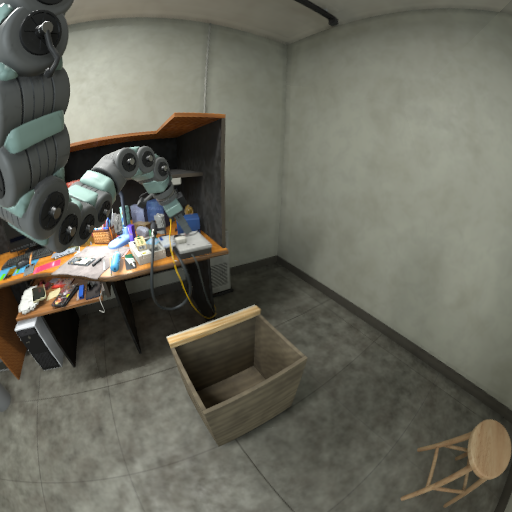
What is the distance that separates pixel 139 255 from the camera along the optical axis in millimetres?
851

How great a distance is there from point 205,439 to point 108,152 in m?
1.88

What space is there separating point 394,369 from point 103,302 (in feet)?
7.85

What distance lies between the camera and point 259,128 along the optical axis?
5.896ft

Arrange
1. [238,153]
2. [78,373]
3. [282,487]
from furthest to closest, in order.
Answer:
[238,153], [78,373], [282,487]

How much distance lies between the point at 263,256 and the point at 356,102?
179.8cm

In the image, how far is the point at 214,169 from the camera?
3.075 feet

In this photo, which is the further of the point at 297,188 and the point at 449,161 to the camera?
the point at 297,188

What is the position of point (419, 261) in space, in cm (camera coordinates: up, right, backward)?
(-3.6, 108.0, -116.4)

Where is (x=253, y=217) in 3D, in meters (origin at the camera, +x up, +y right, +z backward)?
(0.385, -0.025, -2.164)

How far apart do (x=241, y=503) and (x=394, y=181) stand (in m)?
1.98

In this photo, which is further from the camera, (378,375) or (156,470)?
(378,375)

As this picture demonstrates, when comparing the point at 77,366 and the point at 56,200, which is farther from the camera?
the point at 77,366

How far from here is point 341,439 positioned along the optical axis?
791 mm

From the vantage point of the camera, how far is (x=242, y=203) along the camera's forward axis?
2032 millimetres

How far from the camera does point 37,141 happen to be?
120mm

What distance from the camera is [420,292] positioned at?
1.18m

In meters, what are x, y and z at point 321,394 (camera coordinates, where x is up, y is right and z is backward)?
(-0.815, 0.385, -1.069)

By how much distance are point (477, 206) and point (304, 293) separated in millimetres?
1619

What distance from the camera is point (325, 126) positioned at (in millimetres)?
1535

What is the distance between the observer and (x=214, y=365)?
3.434 ft

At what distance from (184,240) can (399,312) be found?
60.21 inches

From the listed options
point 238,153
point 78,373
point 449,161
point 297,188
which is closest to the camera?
point 449,161
